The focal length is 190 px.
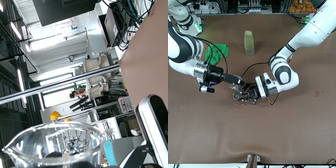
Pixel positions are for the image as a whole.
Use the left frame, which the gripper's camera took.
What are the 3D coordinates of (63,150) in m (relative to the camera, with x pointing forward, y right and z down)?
(0.146, -0.016, 0.050)

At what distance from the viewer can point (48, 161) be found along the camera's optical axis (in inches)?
4.05

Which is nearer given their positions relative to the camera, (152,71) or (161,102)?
(161,102)

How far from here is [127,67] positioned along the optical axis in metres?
1.257

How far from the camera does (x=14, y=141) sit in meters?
0.127

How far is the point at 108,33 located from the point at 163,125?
1169 millimetres

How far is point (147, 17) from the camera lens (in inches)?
31.48

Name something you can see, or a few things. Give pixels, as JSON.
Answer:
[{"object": "glass cup", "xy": [56, 162]}]

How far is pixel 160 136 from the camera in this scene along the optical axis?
0.172 m

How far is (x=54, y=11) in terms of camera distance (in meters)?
0.958

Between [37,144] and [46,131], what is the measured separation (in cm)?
1.2

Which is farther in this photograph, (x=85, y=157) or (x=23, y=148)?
(x=23, y=148)

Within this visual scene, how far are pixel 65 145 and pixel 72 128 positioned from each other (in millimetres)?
13

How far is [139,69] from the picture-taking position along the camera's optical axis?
3.444ft

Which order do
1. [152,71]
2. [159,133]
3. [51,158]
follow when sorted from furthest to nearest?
[152,71] → [159,133] → [51,158]

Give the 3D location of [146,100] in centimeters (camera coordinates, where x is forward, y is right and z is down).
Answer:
(18.4, 6.0, 1.6)

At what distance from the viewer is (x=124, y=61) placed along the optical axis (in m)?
1.264

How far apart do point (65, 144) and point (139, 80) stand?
1.009 m
